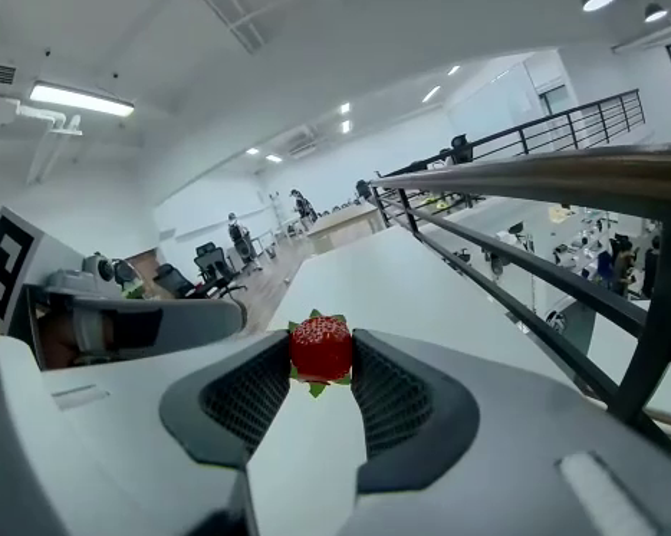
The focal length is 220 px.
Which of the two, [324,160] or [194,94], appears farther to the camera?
[324,160]

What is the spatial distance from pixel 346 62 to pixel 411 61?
90.8 cm

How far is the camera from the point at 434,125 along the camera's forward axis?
5.024 metres

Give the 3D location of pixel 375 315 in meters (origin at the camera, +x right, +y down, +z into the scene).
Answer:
(0.104, 0.124, 0.562)

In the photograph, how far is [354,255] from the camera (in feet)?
3.470

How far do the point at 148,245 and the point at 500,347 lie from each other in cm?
423.4

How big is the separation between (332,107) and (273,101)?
2.681 ft

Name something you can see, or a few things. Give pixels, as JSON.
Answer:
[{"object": "strawberry", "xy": [322, 347]}]

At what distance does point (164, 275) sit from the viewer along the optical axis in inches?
109.69

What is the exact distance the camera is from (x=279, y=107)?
2303 millimetres

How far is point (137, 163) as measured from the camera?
2590 millimetres

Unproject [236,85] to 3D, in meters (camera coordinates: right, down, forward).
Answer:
(-1.377, -2.460, 2.115)

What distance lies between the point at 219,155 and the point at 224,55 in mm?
1437

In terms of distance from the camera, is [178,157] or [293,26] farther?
[178,157]

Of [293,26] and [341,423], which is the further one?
[293,26]

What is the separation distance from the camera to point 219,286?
3.465 meters

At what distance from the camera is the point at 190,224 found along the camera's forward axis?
3.839m

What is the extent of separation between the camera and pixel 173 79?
1.684 metres
